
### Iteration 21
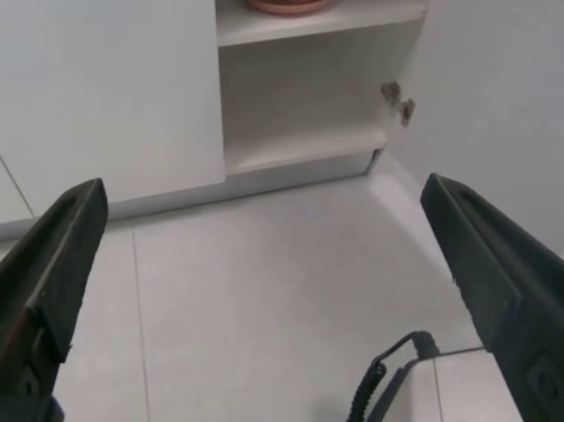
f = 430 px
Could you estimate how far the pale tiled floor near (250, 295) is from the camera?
Somewhere near 81.9 cm.
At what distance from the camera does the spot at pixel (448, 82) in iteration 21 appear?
It's roughly 76.0 cm from the lens.

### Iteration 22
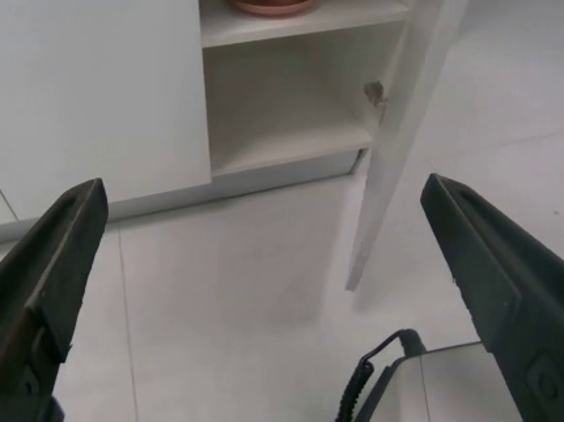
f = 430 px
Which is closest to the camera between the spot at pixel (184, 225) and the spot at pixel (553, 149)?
The spot at pixel (184, 225) is closest.
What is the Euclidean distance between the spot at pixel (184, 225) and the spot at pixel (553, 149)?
About 98.2 cm.

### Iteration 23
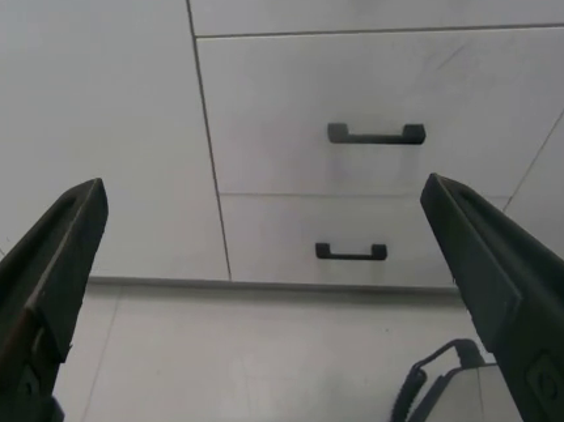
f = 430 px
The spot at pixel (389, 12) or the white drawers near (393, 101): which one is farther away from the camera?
The white drawers near (393, 101).

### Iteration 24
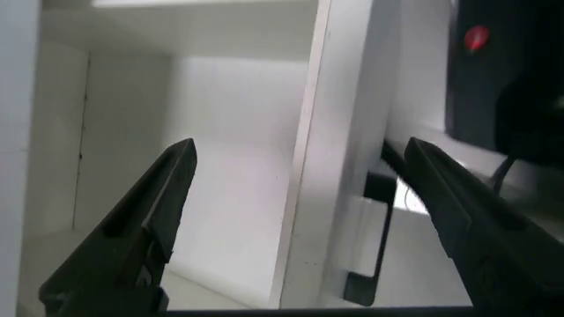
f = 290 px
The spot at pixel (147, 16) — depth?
It's 23.2 cm away.
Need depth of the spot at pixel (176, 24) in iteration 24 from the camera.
Close to 24.3 cm.
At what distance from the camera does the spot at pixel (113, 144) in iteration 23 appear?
Close to 49.4 cm.
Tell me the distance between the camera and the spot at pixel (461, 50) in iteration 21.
Around 71.6 cm.
